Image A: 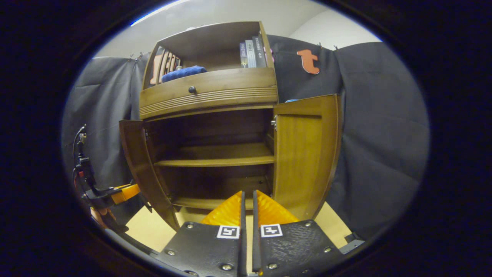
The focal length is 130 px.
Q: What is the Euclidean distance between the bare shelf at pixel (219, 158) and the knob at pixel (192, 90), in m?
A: Approx. 0.311m
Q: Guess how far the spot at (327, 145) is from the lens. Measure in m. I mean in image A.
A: Approx. 0.155m
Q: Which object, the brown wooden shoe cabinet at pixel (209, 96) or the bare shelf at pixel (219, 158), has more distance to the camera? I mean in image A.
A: The bare shelf
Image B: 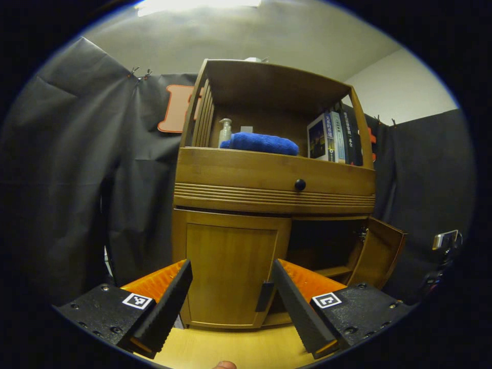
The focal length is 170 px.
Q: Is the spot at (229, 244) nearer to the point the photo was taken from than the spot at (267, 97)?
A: Yes
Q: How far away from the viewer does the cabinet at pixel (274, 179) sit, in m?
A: Approx. 0.352m
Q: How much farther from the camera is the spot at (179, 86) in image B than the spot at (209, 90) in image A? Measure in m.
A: 0.347m
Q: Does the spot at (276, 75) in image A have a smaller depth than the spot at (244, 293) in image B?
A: No
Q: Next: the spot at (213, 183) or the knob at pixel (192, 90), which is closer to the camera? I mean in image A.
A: The knob at pixel (192, 90)
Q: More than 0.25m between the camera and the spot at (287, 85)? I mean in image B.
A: Yes
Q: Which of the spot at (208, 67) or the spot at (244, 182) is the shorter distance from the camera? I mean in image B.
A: The spot at (244, 182)
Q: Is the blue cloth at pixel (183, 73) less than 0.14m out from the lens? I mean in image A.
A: No
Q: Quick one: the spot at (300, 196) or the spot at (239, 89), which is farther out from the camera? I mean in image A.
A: The spot at (239, 89)
